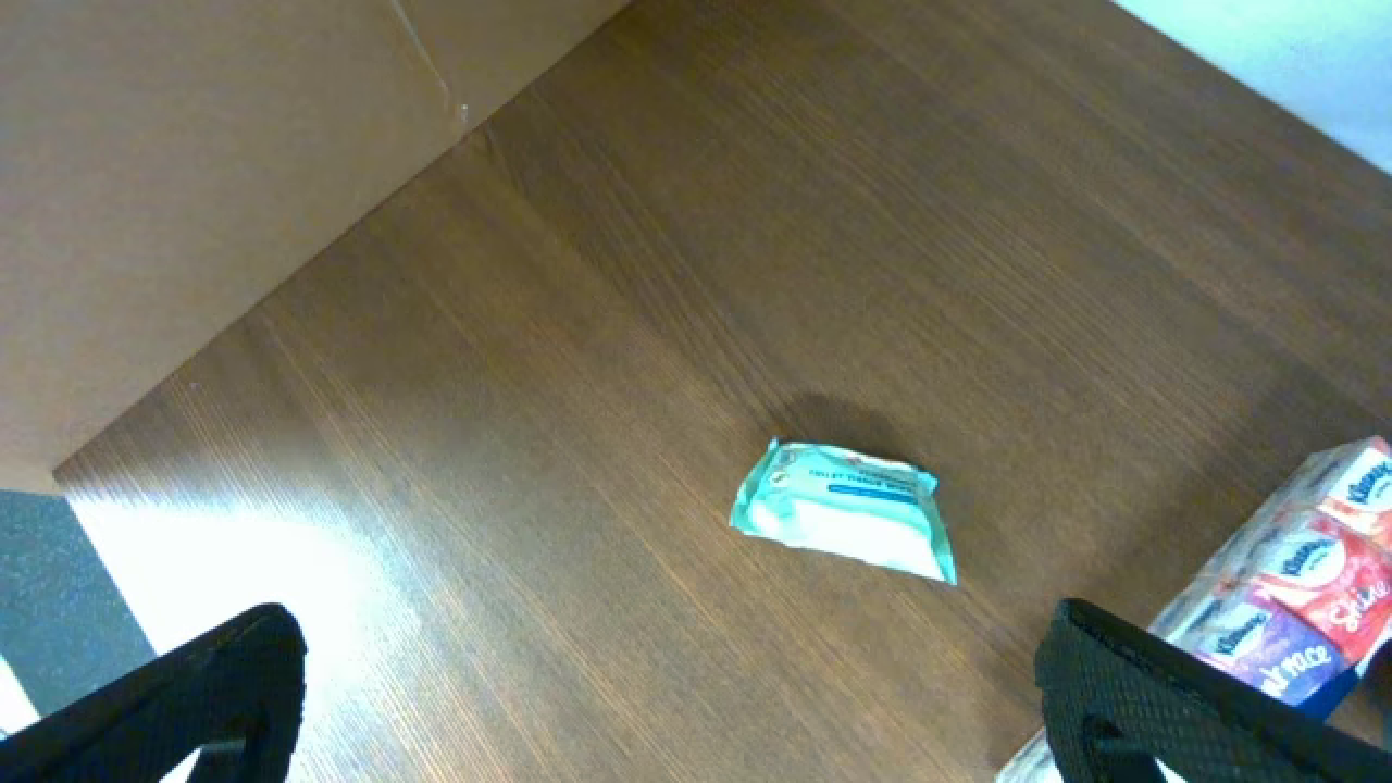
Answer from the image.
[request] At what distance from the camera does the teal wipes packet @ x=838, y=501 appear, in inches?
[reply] approx. 15.4 inches
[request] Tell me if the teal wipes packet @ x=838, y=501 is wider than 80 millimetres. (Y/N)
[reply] N
